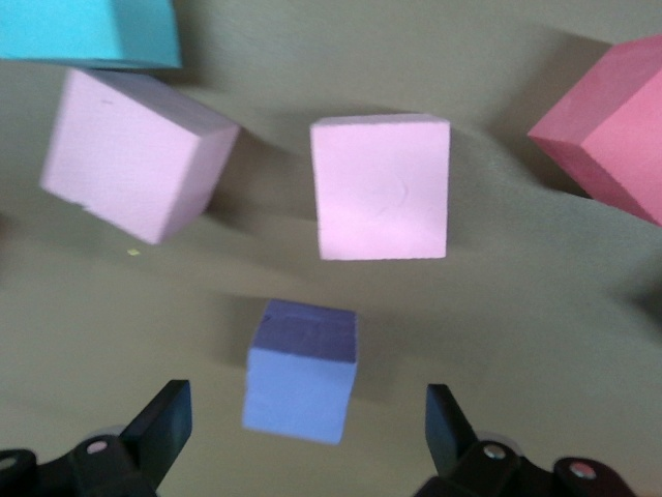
The pink block seen at x=139, y=152 would end up on which side, left or right, if the picture were turned through 360°? Left
In the camera image, which way should you move to go from the pink block seen at x=139, y=152 toward the purple-blue block seen at x=302, y=354, right or left? Right
